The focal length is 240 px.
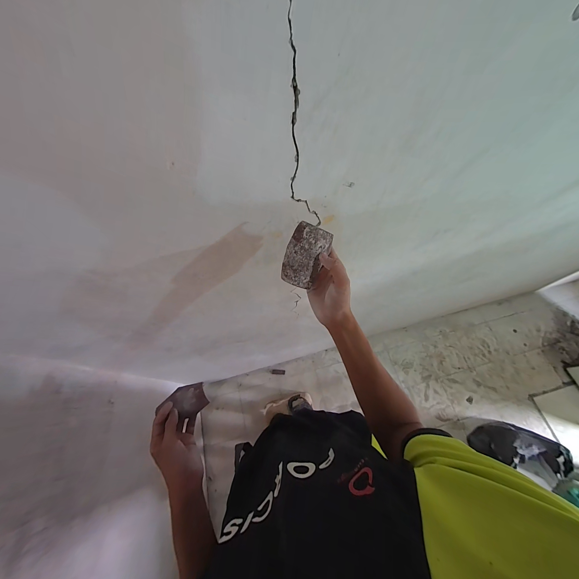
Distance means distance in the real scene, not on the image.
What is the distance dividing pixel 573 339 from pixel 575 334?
0.189 ft

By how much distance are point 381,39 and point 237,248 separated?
0.35 meters

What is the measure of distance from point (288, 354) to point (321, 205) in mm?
1602

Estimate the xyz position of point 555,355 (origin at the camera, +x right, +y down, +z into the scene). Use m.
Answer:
(1.950, 0.482, 1.793)

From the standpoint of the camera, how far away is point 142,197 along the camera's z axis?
32.5cm

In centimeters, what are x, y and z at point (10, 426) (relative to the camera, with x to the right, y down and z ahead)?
(-65.2, 32.0, 57.1)

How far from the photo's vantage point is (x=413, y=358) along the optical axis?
1.83 m

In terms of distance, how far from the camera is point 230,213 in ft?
1.25

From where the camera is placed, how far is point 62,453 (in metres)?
0.68

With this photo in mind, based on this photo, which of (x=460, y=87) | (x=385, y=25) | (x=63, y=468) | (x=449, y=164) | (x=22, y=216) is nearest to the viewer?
(x=385, y=25)

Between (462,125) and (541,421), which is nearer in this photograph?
(462,125)

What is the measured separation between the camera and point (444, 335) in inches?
74.31

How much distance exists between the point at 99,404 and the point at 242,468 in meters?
0.64

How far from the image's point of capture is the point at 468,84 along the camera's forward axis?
12.23 inches

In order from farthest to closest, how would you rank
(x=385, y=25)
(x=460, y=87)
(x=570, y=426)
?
(x=570, y=426) > (x=460, y=87) > (x=385, y=25)

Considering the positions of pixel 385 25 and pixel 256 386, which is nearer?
pixel 385 25

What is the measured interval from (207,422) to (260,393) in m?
0.41

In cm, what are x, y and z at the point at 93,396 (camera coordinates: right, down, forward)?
(-64.9, 35.2, 80.7)

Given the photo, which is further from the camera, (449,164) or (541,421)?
(541,421)

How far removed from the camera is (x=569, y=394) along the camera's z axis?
167.5 centimetres

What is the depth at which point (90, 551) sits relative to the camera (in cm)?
68.9

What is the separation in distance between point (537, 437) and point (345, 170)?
81.30 inches

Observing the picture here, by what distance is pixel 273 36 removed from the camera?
8.55 inches
